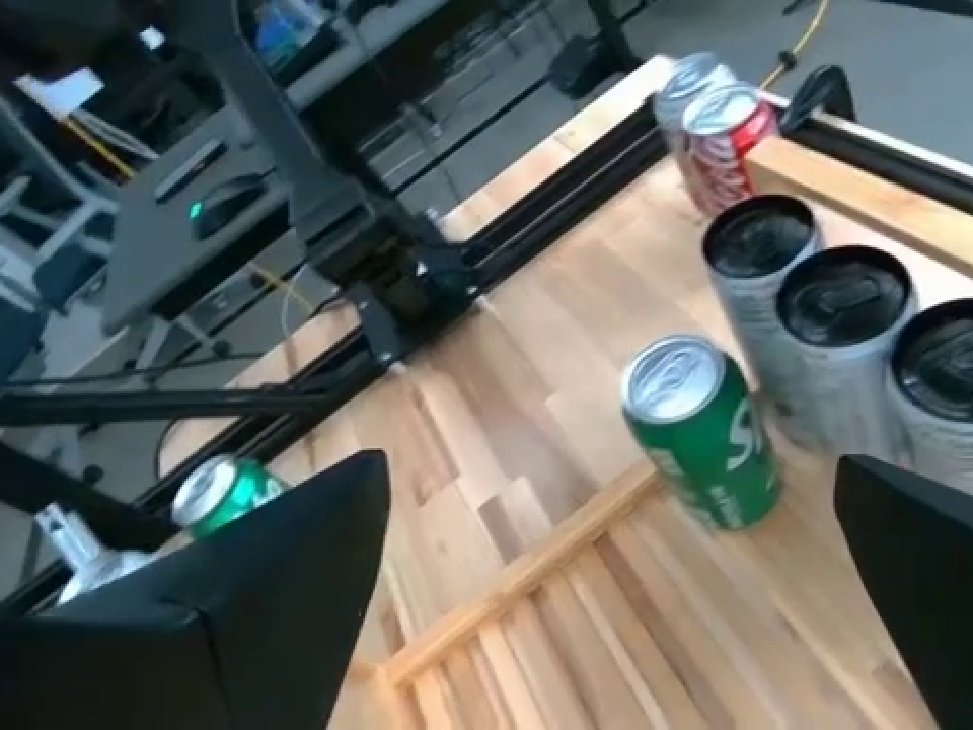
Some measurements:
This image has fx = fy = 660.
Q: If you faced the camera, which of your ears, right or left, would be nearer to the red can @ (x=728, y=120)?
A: left
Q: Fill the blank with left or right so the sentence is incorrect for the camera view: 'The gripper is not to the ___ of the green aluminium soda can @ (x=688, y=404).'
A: left
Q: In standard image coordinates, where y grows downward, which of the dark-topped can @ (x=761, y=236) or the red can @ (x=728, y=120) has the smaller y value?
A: the red can
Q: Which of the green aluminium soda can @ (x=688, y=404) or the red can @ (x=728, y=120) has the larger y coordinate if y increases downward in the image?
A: the green aluminium soda can
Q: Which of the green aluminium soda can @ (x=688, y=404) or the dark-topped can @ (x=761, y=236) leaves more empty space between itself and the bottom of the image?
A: the dark-topped can
